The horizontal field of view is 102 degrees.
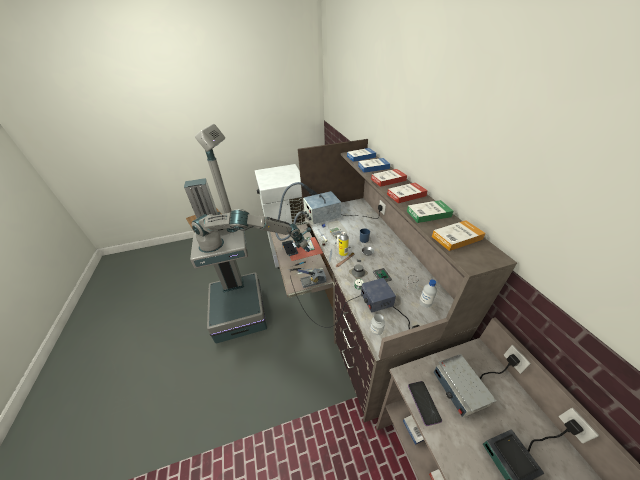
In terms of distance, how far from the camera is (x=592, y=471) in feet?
2.82

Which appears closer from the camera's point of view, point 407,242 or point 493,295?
point 493,295

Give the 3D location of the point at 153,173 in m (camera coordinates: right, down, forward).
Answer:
(-1.754, -0.701, 2.718)

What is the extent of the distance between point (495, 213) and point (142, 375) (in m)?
2.52

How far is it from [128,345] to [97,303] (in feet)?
2.37

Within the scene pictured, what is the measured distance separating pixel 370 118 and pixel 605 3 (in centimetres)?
133.0

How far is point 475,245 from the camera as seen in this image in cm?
107.5

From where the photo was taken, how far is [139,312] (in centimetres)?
241.1

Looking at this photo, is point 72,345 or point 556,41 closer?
point 556,41

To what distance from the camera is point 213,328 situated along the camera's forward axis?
6.493 ft

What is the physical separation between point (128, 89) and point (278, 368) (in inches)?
105.74

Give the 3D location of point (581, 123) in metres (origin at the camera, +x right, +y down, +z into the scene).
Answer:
(0.741, -0.330, 0.731)

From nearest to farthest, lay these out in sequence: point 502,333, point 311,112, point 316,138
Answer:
point 502,333, point 311,112, point 316,138

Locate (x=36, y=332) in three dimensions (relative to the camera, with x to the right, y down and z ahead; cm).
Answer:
(-226.8, 74.0, 206.4)

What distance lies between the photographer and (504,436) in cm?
90.2

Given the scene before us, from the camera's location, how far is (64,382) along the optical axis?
193.8 centimetres

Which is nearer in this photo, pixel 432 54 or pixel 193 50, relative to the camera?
pixel 432 54

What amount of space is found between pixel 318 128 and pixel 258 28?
40.82 inches

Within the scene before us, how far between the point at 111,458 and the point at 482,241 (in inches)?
95.09

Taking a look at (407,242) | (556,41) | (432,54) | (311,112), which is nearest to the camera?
(556,41)

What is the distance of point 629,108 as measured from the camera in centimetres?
63.6

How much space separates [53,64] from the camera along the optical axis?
80.30 inches

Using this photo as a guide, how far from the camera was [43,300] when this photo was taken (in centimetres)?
218.9
